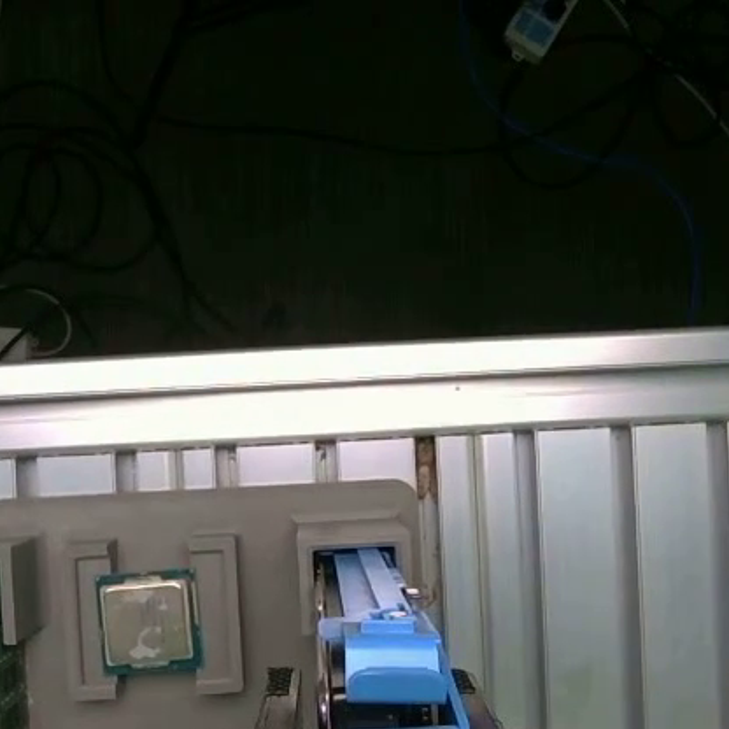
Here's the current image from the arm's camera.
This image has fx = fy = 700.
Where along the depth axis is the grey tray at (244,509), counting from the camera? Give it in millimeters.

270

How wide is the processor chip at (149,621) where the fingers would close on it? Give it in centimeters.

3.6

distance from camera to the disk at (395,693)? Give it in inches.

4.8

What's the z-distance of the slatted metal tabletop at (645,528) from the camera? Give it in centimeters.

28.1

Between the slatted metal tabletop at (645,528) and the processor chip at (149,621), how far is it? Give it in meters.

0.200

